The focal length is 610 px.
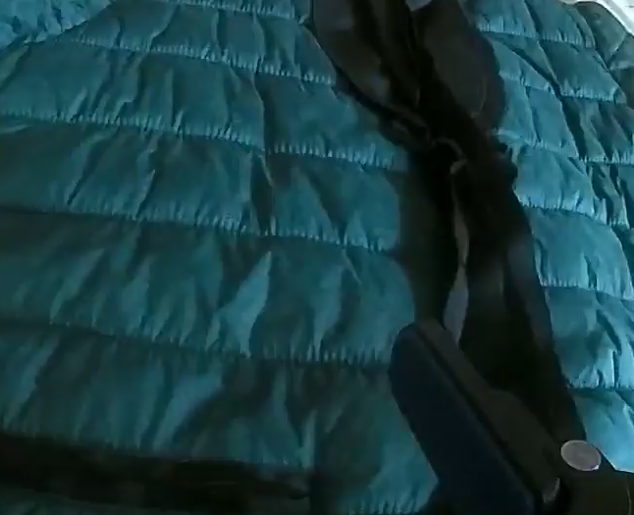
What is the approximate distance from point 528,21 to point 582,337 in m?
0.248

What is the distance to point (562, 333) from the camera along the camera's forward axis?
0.786 feet

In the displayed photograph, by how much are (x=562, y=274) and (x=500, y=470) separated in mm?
193

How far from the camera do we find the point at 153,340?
189 mm

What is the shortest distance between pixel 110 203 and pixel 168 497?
0.355 feet

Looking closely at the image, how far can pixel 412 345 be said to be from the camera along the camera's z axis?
114mm

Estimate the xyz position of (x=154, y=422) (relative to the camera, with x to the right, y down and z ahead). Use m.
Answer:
(-0.047, 0.051, 0.175)

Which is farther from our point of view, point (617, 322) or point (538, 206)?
point (538, 206)

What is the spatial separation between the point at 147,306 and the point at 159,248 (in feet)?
0.076

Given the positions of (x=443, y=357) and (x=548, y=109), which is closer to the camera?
(x=443, y=357)

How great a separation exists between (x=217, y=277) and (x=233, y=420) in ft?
0.169

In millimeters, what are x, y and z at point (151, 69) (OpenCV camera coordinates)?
(-73, -84, 254)

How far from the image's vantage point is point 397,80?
0.300 m

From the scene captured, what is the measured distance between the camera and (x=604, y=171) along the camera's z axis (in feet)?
1.084

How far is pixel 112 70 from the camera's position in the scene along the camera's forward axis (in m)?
0.246

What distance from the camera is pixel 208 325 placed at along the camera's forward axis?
196 millimetres

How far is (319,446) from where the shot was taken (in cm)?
18.2

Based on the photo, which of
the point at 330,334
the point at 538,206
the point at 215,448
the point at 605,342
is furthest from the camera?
the point at 538,206

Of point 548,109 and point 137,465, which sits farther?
point 548,109

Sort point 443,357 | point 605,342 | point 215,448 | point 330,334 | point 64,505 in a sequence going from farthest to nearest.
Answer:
point 605,342, point 330,334, point 215,448, point 64,505, point 443,357

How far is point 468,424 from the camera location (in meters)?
0.094

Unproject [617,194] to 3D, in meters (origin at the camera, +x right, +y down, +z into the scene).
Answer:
(0.176, -0.028, 0.317)

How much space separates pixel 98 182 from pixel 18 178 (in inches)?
1.23
